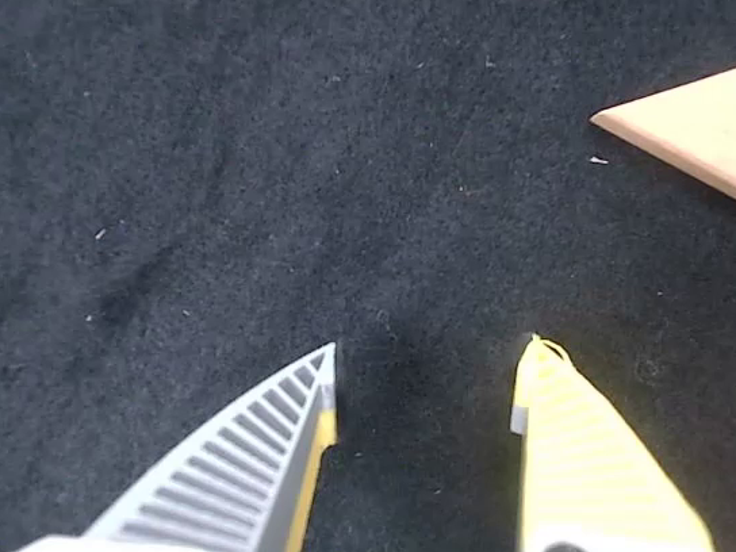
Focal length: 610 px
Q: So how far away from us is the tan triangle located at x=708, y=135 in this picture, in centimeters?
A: 13.6 centimeters.
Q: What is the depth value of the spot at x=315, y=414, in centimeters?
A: Looks like 10.9 centimeters.
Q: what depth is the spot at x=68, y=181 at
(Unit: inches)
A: That's 5.5 inches.
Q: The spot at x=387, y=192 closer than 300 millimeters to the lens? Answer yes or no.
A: yes
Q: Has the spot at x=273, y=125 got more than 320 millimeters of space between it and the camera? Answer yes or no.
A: no
